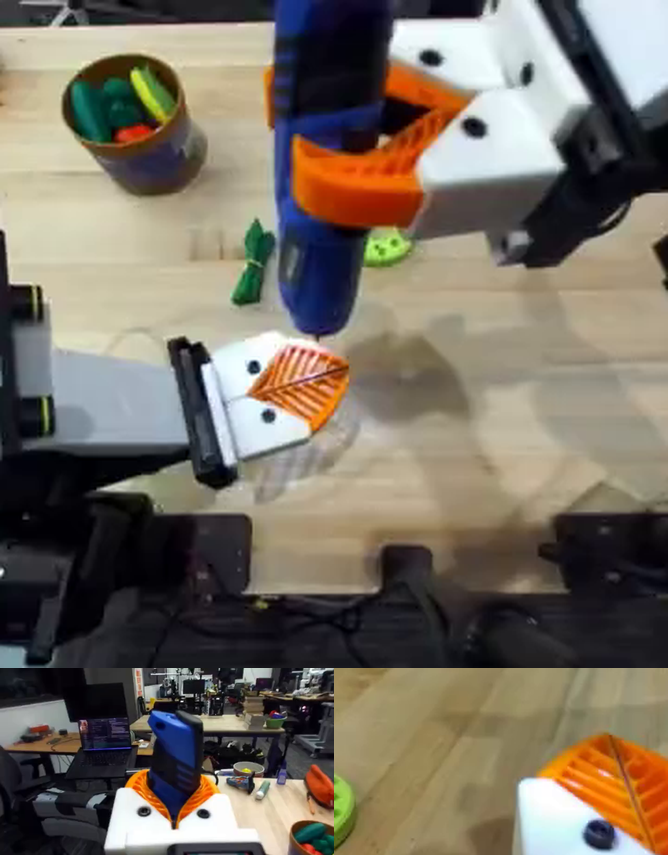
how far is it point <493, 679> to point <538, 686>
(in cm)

5.6 centimeters

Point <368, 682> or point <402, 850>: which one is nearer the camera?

Point <402, 850>

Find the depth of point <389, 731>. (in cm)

47.6 centimeters

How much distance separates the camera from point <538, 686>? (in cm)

56.0 centimeters

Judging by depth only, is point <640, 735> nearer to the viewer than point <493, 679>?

Yes

